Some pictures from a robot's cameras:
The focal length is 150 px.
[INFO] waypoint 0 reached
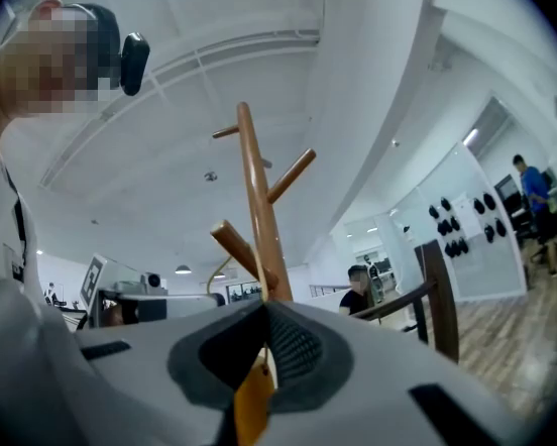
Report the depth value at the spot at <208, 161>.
About 2.55 m
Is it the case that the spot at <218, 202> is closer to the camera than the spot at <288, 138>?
No
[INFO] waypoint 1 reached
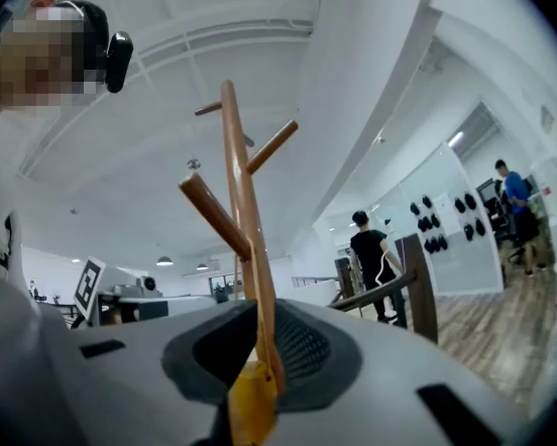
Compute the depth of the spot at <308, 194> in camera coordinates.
About 2.75 m
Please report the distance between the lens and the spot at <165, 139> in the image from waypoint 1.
About 1.96 m
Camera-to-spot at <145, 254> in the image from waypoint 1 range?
About 4.65 m
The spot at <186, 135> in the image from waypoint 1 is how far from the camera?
About 2.04 m
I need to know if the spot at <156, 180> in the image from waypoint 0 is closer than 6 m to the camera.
Yes
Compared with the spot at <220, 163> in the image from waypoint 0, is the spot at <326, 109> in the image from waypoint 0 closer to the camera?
Yes
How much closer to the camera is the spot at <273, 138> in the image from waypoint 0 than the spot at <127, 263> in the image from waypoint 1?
1.90 m
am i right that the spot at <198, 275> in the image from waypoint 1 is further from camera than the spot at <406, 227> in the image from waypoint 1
Yes
